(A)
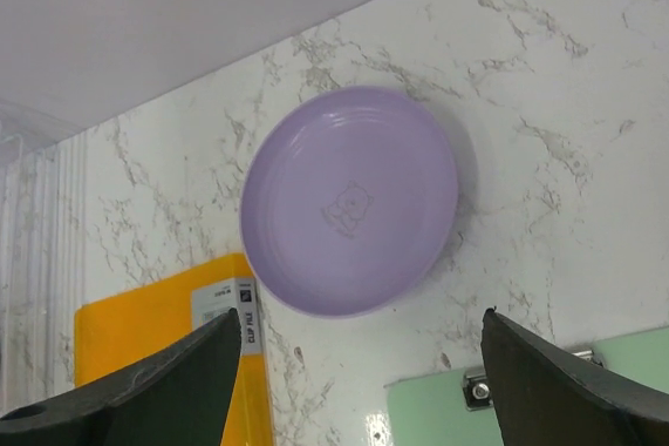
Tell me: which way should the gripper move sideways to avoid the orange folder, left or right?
right
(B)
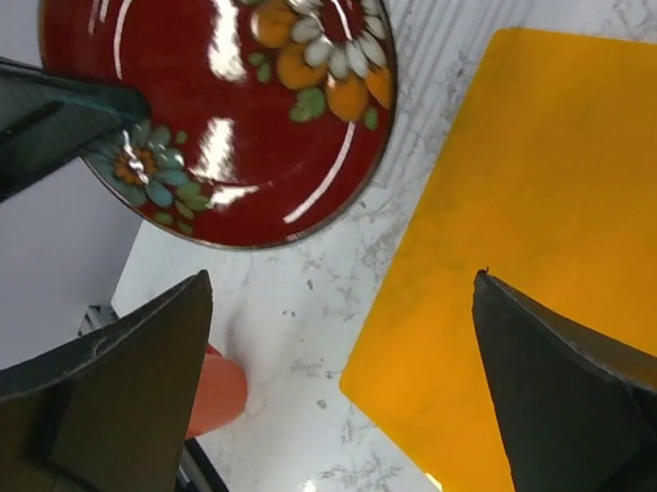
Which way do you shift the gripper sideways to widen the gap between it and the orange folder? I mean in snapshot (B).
left
